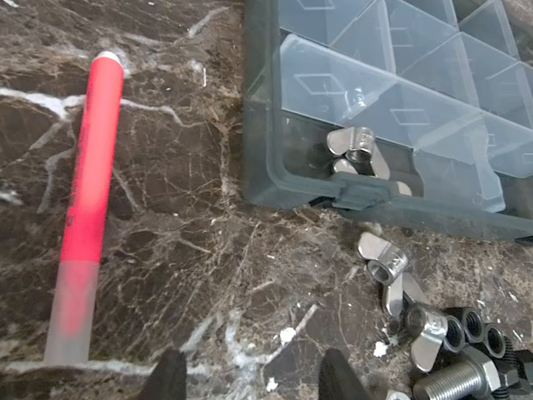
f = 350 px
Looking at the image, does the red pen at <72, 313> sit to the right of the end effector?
no

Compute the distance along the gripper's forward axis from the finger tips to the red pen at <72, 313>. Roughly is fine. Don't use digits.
four centimetres

